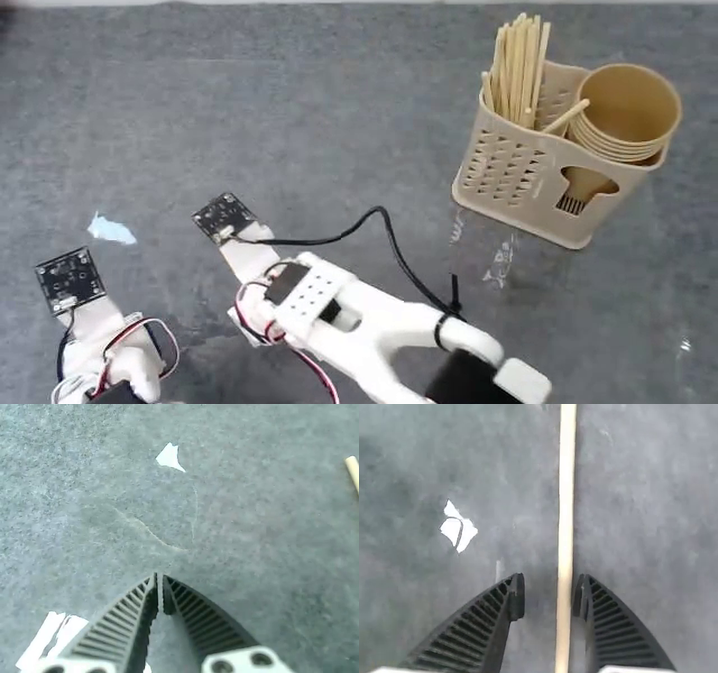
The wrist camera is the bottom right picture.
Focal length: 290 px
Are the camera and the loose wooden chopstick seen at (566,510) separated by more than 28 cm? no
